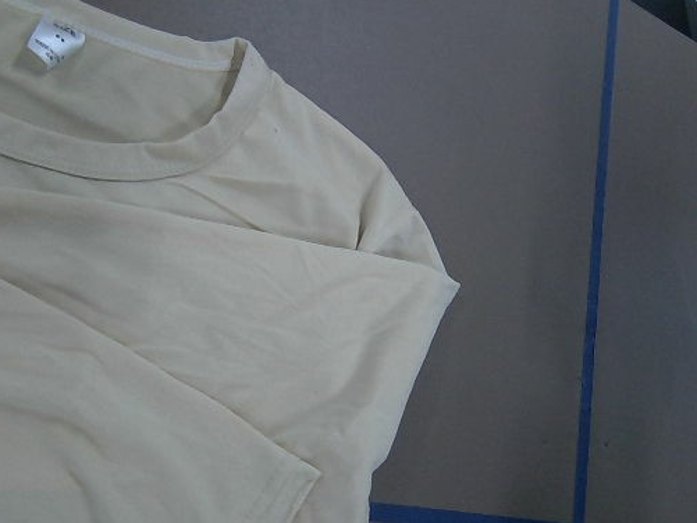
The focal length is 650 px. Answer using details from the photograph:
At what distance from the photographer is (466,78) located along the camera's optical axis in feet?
1.379

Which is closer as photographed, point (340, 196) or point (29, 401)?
point (29, 401)

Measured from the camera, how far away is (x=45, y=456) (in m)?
0.260

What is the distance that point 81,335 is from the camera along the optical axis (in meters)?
0.276

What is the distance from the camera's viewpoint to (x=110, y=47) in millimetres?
310

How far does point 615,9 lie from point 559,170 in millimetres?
159

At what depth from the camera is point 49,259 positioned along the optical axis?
278 mm

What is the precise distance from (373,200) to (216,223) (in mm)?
91

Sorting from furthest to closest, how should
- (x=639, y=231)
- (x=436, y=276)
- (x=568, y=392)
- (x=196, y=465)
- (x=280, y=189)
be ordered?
1. (x=639, y=231)
2. (x=568, y=392)
3. (x=436, y=276)
4. (x=280, y=189)
5. (x=196, y=465)

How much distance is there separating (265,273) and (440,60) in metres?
0.188

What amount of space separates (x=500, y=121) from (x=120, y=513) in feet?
1.053

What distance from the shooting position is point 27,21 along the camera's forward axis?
0.294 meters

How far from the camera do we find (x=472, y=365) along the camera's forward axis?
383mm

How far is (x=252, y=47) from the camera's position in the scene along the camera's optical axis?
1.105ft

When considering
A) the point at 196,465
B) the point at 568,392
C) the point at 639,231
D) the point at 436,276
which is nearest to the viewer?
the point at 196,465

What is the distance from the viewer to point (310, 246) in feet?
1.101

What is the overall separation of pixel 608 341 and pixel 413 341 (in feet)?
0.581

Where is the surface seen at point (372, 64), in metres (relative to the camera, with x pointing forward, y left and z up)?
(0.386, -0.014, 0.116)

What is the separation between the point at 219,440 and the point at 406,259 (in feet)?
0.473

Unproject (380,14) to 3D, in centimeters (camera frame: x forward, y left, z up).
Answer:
(39.5, -1.9, 14.9)

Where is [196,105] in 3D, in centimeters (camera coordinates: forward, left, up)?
(32.7, 7.6, 7.9)

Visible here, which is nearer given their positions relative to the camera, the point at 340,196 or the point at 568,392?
the point at 340,196

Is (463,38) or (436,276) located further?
(463,38)
